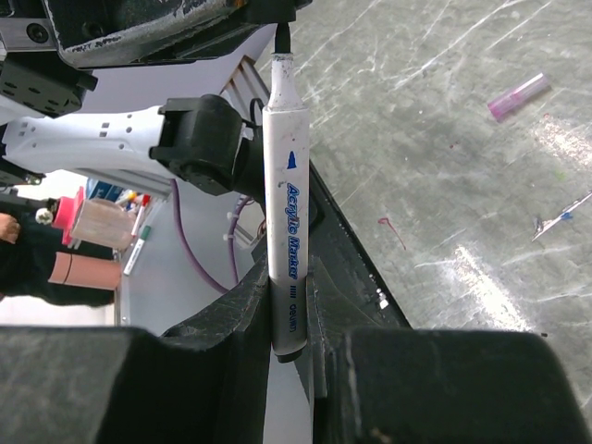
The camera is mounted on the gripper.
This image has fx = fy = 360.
Give me the depth of pixel (434, 244). Round it.
0.28 m.
how far is pixel (216, 137) from pixel (560, 49) in real life
Round it.
0.28 m.
which of pixel (522, 308) and pixel (216, 137) does the camera see from farther away
Pixel (216, 137).
Can you see whether pixel (560, 49) or pixel (65, 178) is farther from the camera?
Pixel (65, 178).
Measure how far pixel (524, 129) and pixel (65, 178) are from each other. Round it.
1.42 m.
If I'm looking through this camera, how far away is pixel (524, 129)? Round it.
0.25 m.
is pixel (482, 22) further away than 0.2 m from cam
Yes.
